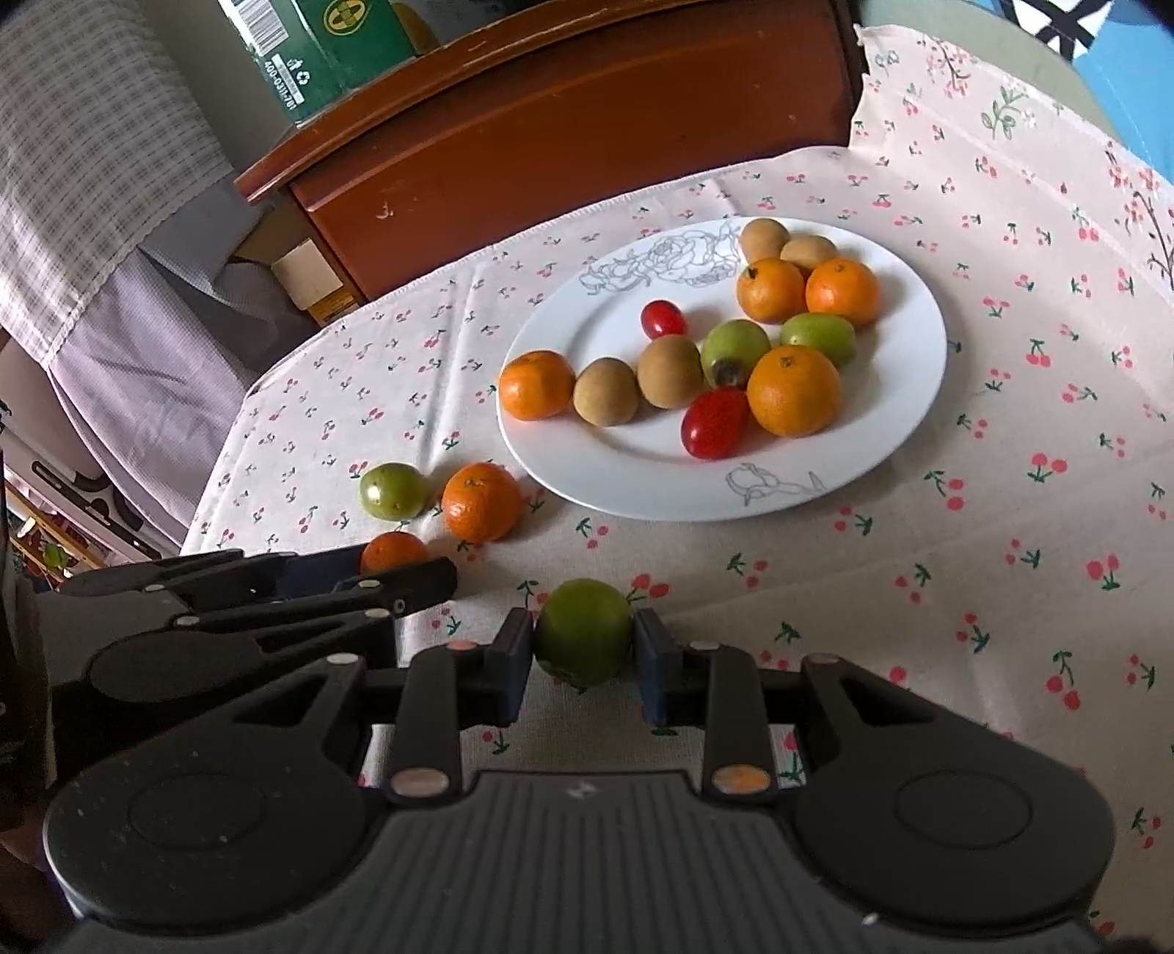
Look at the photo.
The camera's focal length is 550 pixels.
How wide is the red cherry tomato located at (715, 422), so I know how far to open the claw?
Roughly 2.2cm
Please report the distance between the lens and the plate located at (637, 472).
Roughly 19.9cm
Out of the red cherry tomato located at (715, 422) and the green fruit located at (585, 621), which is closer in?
The green fruit
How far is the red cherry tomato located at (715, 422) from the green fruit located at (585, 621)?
Roughly 9.1cm
